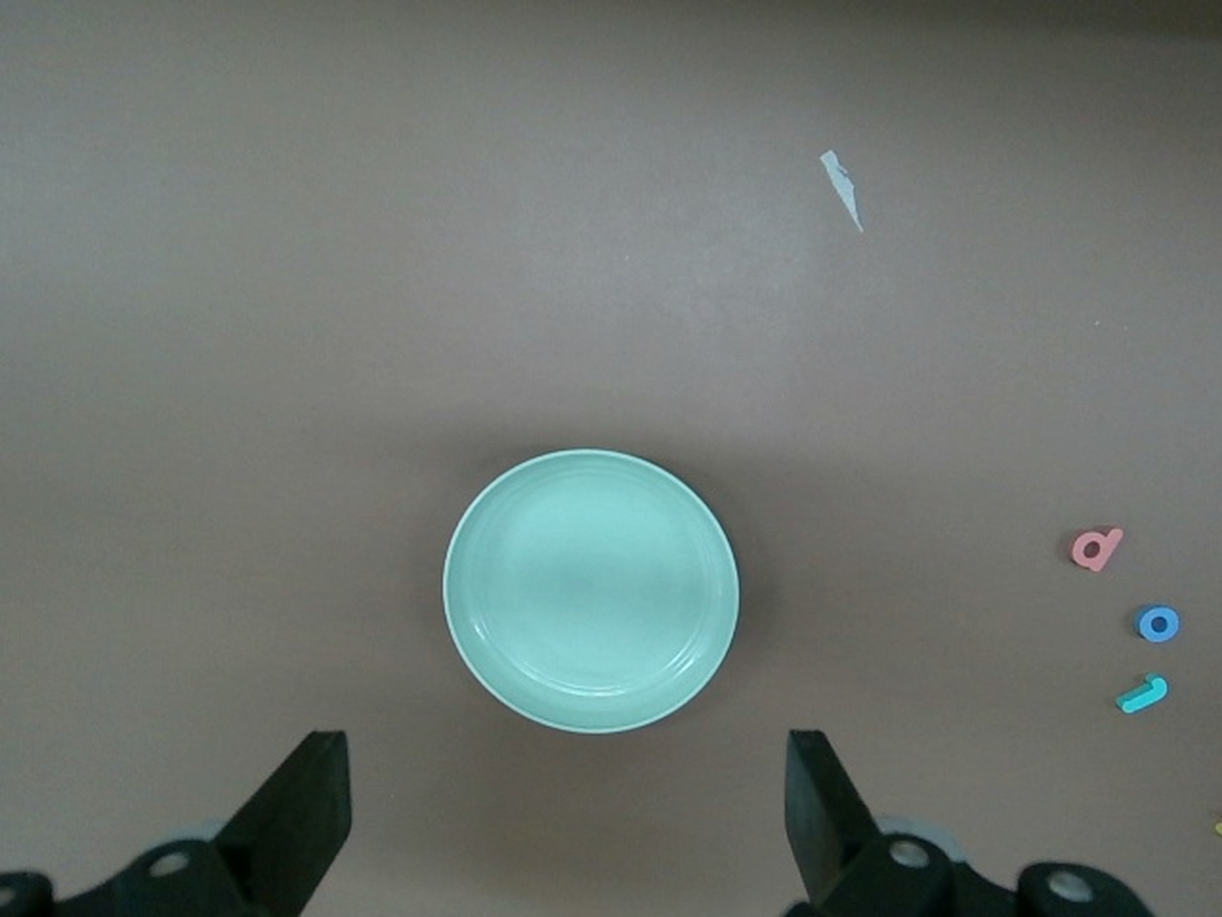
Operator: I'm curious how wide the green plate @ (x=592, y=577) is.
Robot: 19.7 centimeters.
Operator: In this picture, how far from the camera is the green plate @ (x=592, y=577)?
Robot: 51.2 centimeters.
